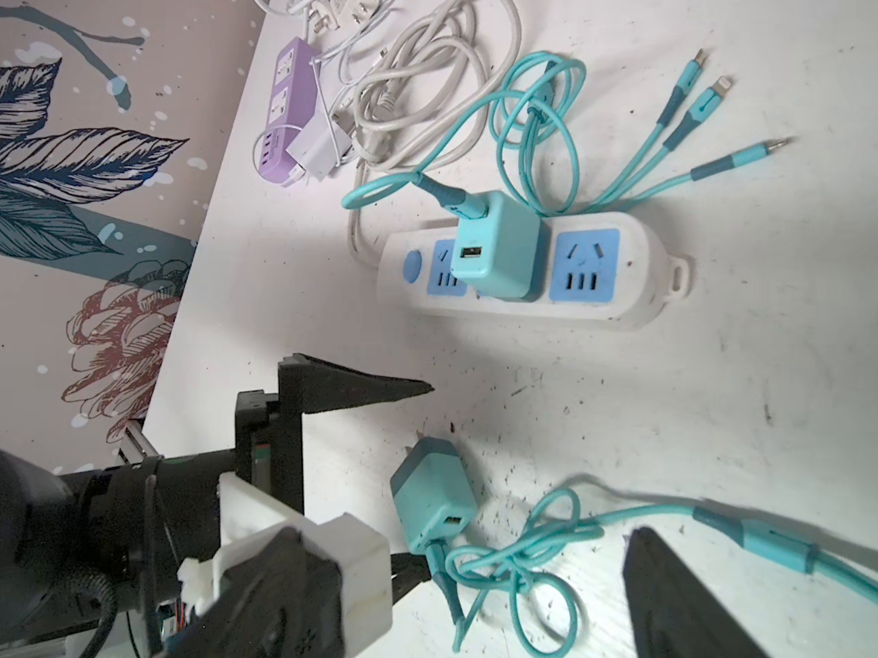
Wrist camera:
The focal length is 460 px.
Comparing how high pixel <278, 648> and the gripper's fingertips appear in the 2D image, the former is lower.
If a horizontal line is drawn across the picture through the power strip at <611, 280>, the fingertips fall below it.
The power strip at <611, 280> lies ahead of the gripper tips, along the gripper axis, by 12.9 cm.
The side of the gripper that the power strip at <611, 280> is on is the right.
